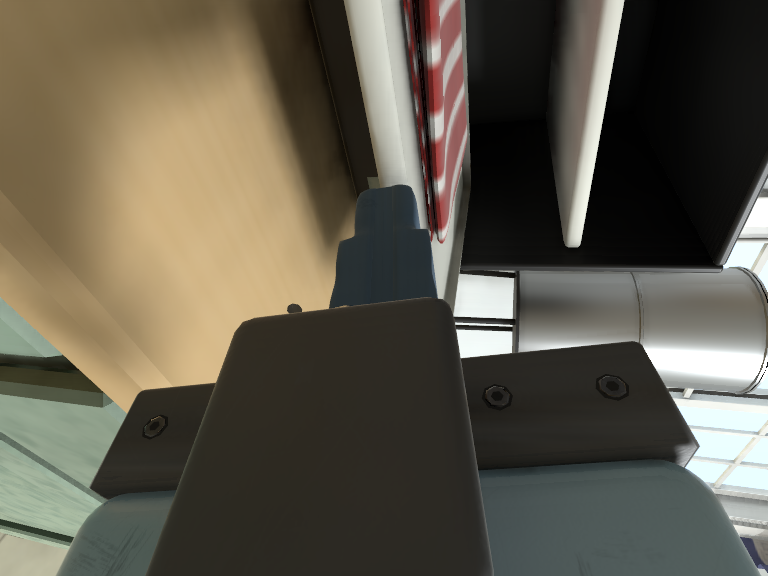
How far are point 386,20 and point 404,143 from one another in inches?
1.95

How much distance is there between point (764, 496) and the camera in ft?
4.52

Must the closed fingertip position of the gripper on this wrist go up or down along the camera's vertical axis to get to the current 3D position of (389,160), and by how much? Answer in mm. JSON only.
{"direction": "up", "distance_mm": 22}

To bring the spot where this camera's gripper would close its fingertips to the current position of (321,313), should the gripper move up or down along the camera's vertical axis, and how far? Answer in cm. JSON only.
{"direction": "down", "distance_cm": 2.9}

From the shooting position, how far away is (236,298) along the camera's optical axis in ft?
0.65

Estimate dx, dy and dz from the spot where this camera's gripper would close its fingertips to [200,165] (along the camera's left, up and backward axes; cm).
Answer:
(7.9, 2.5, -1.8)

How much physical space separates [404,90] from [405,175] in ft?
0.19

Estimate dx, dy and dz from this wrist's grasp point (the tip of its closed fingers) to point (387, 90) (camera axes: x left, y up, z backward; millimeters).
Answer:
(1, 40, 19)

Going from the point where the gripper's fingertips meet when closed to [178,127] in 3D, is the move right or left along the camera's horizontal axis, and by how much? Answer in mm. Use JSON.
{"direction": "left", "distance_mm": 83}

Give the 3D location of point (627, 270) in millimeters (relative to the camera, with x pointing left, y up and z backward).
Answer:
(-202, 15, -344)

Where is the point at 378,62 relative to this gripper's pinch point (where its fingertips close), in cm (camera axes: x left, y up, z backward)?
(0.4, 4.6, 2.4)

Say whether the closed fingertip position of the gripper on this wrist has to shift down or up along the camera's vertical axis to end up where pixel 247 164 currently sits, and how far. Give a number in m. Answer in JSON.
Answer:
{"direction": "up", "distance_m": 0.035}

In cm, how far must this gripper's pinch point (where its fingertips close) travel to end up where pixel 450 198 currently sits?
13.0

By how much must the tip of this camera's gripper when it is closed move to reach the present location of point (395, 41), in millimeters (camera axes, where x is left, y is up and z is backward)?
(-2, 77, -17)

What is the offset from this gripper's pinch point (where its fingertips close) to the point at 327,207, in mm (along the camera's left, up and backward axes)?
(43, 32, -144)

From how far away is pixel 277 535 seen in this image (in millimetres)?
37

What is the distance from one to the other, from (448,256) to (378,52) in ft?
0.79

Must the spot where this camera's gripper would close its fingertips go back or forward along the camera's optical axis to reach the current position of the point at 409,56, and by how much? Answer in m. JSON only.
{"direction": "forward", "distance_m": 0.033}

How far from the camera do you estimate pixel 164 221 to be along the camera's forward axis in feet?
0.51

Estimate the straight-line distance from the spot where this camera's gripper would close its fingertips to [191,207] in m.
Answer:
0.08
